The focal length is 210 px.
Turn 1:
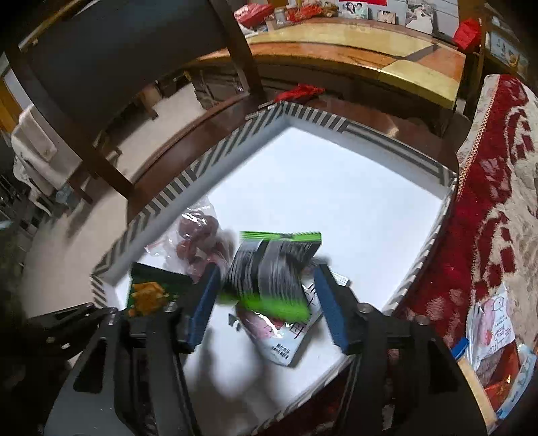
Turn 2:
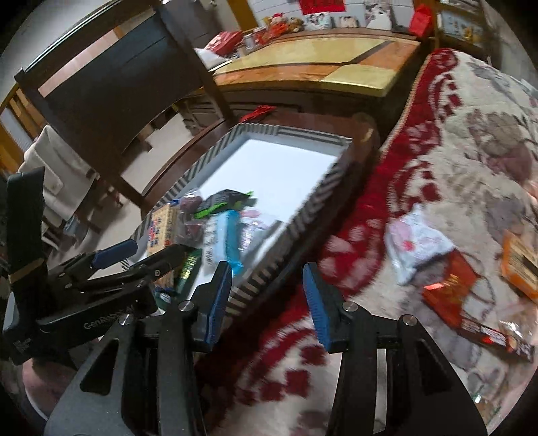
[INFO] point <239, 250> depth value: 21.4 centimeters
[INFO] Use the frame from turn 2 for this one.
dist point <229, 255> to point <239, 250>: 2.1 centimeters
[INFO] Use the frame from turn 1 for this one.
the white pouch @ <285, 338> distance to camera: 11.5 centimeters
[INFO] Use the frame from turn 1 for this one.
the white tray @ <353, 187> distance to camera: 18.4 centimeters
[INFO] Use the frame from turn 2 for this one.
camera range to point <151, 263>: 12.9 centimeters
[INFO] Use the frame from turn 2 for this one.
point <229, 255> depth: 19.5 centimeters
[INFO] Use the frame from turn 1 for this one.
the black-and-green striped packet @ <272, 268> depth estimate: 12.2 centimeters
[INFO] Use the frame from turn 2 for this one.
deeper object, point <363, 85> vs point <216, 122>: point <216, 122>
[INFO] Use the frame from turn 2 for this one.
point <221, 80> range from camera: 75.9 centimeters
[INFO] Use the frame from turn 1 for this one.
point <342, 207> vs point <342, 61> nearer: point <342, 207>
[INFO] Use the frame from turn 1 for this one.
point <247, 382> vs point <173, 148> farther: point <173, 148>
